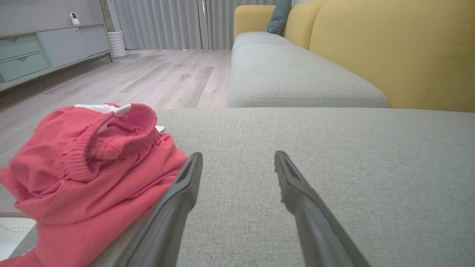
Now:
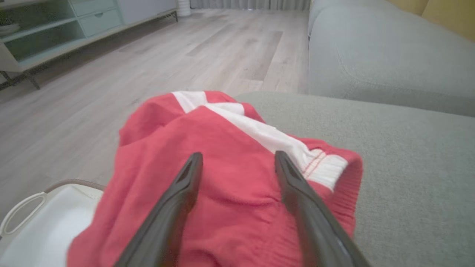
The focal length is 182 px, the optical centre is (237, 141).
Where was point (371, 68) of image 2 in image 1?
[253, 86]
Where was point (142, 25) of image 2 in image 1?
[73, 67]
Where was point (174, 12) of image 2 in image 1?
[108, 53]
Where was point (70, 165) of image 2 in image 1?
out of view
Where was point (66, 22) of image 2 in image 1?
out of view
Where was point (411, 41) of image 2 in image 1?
[285, 66]
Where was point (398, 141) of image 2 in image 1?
[241, 123]
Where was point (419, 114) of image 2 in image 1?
[267, 109]
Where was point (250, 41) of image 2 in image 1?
[184, 76]
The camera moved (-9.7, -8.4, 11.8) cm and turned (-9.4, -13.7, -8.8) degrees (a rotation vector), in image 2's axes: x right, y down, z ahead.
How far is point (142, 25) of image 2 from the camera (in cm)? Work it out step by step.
Match in image 1: (73, 67)
Lens distortion: too large to triangulate
Depth by eye ≈ 237.3 cm
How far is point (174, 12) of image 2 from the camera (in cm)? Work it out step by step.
Match in image 1: (108, 53)
Lens distortion: small
With the camera's turn undone = (108, 53) rotated by (9.4, 13.7, 8.8) degrees = (172, 11)
Shift in x = 172 - 174 = -2 px, too small to triangulate
Depth by eye ≈ 244.3 cm
